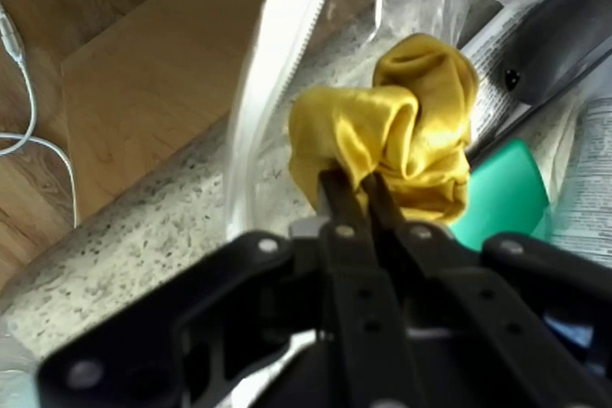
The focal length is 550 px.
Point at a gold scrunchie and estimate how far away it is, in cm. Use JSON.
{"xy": [394, 137], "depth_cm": 14.9}
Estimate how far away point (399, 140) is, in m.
0.149
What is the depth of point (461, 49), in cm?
26.6
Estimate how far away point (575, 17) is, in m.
0.238
